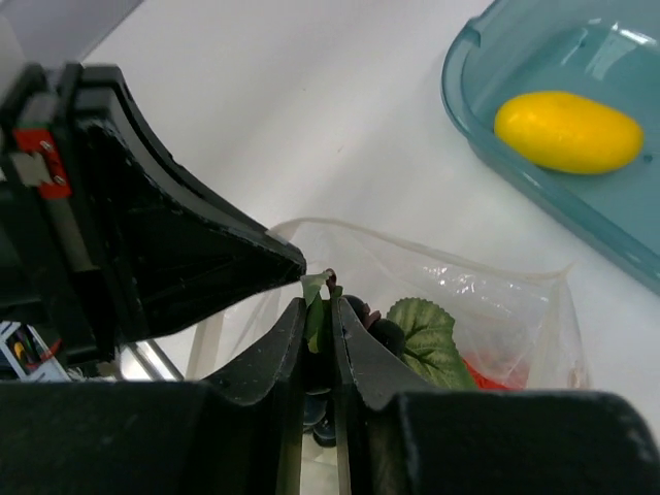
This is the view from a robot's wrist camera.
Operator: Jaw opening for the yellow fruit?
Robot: ~2.4in
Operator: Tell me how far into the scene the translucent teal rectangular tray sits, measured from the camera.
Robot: ~15.6in
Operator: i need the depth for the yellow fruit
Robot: ~12.7in
